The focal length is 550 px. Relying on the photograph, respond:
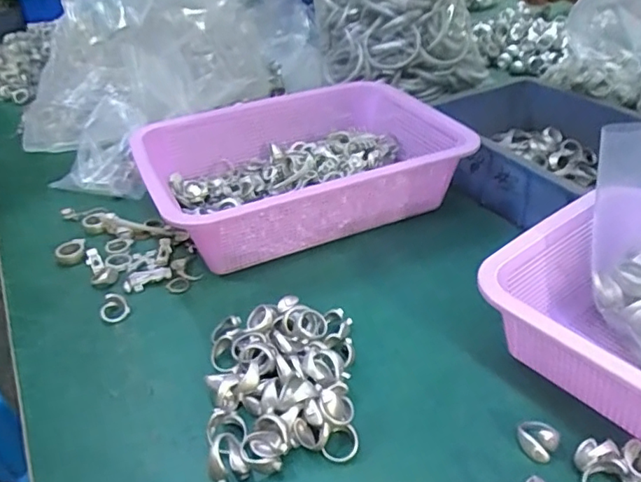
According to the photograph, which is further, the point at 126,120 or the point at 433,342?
the point at 126,120

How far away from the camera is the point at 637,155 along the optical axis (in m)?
0.331

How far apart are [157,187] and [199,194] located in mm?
161

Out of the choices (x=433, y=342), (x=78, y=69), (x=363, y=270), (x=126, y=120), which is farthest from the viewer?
(x=78, y=69)

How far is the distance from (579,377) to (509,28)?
72.6 centimetres

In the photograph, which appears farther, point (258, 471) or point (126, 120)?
point (126, 120)

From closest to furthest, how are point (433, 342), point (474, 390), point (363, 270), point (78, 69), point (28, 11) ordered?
point (474, 390)
point (433, 342)
point (363, 270)
point (78, 69)
point (28, 11)

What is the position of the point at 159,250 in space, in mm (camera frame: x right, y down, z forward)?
(-153, 9, 520)

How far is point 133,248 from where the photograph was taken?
529 mm

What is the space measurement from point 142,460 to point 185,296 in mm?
161

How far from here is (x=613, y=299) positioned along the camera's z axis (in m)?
0.379

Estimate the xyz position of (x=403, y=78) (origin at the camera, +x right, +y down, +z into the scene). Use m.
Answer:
(0.106, -0.208, 0.701)

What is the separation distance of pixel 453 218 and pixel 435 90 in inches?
9.67

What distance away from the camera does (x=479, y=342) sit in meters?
0.416

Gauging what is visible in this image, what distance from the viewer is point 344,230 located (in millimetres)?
524

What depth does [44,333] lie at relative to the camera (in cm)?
44.1

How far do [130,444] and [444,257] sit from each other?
0.309 meters

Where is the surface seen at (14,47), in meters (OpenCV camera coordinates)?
(-0.625, -0.395, 1.116)

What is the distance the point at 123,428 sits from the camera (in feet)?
1.180

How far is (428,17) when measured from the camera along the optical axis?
68.4cm

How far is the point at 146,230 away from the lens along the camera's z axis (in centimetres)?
54.5

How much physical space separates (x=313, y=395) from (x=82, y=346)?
0.205 metres

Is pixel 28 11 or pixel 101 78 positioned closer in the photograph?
pixel 101 78
